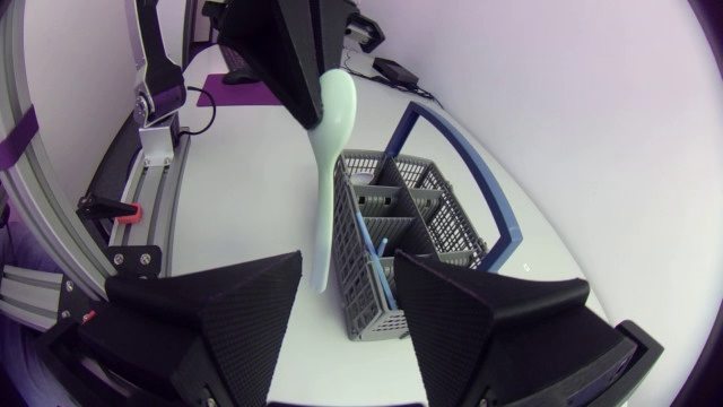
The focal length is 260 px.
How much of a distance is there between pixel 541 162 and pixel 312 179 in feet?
2.21

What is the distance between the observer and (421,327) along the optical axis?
86 mm

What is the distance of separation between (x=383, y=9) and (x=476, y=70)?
2.858ft

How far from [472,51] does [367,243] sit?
935 millimetres

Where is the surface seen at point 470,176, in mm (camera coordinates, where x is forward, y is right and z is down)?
(630, 316, -36)

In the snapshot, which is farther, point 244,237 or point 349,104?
point 244,237

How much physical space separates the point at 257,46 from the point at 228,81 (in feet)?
2.21

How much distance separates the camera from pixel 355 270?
250mm

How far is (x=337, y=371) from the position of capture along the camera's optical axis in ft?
0.77

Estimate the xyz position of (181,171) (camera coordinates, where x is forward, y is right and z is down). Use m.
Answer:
(0.360, -0.283, -0.032)

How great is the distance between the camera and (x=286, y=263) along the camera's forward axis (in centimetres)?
10.1

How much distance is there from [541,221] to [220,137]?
0.84 meters

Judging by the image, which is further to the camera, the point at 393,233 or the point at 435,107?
the point at 435,107

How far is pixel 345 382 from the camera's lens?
0.23m

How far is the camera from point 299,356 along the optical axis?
239mm

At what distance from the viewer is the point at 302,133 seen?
56.1cm

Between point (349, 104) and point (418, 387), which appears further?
point (418, 387)

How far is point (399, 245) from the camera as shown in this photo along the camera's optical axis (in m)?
0.31

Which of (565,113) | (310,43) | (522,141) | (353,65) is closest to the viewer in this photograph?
(310,43)

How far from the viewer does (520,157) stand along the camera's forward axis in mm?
694

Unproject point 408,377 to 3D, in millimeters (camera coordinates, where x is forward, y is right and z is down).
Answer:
(245, 69, 225)

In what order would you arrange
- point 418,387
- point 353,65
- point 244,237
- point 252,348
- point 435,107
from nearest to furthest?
point 252,348 → point 418,387 → point 244,237 → point 435,107 → point 353,65

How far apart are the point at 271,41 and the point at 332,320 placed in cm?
29.0
